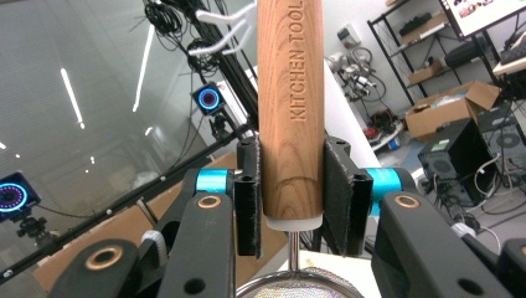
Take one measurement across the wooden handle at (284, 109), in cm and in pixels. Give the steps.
Actual size ≈ 2.3 cm
Edges: (260, 110), (323, 109)
Apparent size = √((323 − 260)² + (110 − 109)²) = 63 px
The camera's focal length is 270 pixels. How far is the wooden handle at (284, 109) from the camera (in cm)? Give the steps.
Depth = focal length × actual size / apparent size = 270 × 2.3 / 63 = 9.9 cm
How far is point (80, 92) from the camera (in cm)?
262.4
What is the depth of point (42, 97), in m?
2.505
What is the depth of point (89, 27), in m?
2.747
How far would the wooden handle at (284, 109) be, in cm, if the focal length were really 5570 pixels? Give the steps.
Depth = focal length × actual size / apparent size = 5570 × 2.3 / 63 = 203.3 cm
